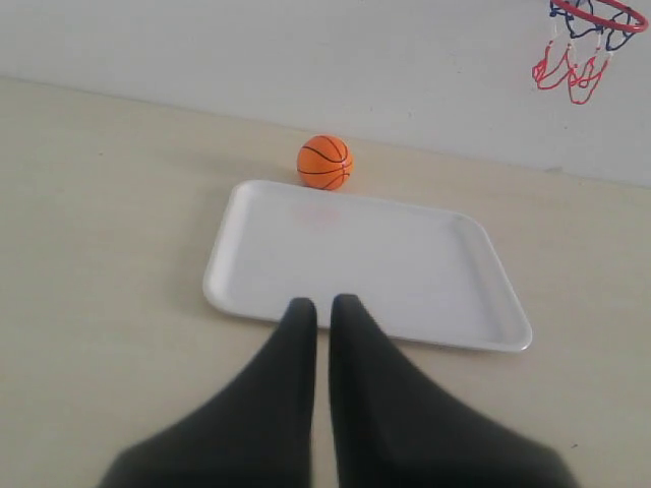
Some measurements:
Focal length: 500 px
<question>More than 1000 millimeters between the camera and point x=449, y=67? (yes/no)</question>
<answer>No.</answer>
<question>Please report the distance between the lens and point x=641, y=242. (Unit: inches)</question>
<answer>About 22.7 inches.</answer>
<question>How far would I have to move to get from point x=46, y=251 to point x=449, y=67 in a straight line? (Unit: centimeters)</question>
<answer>About 49.0 centimeters.</answer>
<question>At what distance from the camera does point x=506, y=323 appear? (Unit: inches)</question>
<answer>About 16.3 inches.</answer>
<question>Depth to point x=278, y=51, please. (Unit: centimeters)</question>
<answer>About 62.6 centimeters.</answer>
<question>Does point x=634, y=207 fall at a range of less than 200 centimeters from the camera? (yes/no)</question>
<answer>Yes.</answer>
